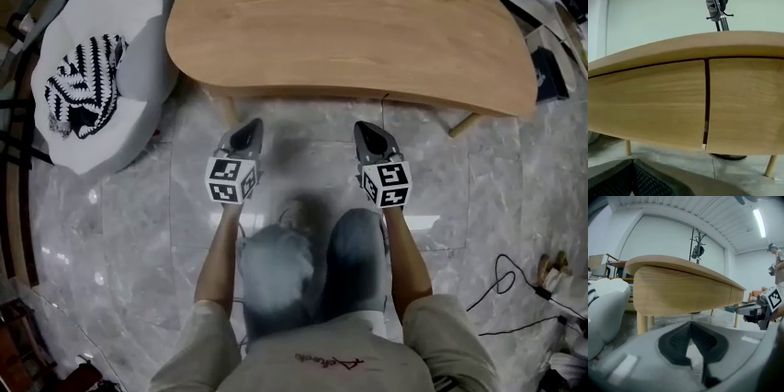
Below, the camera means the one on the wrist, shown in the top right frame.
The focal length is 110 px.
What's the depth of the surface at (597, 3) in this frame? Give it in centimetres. 130
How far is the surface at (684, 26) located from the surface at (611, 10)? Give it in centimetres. 153
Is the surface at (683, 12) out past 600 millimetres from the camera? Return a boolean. true
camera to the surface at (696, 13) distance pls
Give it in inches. 54
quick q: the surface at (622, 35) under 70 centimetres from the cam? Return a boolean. false
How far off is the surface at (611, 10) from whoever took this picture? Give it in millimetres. 1507
